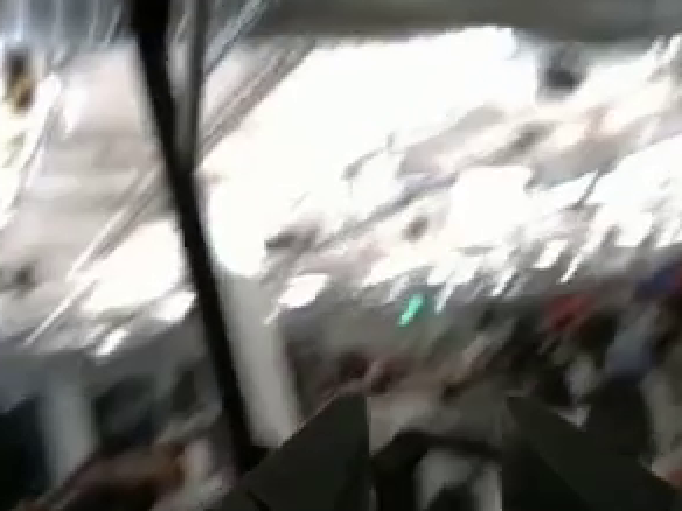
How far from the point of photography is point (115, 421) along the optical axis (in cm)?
425.9

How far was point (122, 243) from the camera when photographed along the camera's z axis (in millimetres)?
4395

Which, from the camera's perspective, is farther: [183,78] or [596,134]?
[596,134]

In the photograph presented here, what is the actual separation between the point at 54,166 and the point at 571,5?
2879 millimetres

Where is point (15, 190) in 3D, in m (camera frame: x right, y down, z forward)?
(-1.804, -0.358, 4.305)

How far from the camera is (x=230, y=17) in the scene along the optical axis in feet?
9.897

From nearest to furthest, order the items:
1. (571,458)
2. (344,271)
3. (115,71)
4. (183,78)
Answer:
(571,458), (183,78), (115,71), (344,271)

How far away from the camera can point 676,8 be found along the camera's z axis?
3961 millimetres

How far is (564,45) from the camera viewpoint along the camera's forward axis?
3903mm

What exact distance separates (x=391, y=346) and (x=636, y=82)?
2.291 m

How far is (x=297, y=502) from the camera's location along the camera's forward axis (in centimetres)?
7.1

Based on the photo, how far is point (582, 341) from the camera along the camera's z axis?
15.306 ft

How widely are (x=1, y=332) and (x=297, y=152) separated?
1.972 metres

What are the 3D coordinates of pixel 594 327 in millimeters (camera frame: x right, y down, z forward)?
(1600, 457, 4682)

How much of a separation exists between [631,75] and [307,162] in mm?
2135

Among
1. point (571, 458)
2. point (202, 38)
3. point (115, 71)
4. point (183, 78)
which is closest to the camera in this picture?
point (571, 458)

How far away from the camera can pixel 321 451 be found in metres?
0.084

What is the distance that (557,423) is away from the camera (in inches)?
3.57

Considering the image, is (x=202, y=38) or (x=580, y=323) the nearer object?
(x=202, y=38)

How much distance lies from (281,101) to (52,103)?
1.318 metres

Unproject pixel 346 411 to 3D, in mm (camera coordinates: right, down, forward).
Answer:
(1, 20, 98)

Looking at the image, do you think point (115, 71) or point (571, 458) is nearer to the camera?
point (571, 458)

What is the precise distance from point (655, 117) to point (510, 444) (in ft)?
17.222
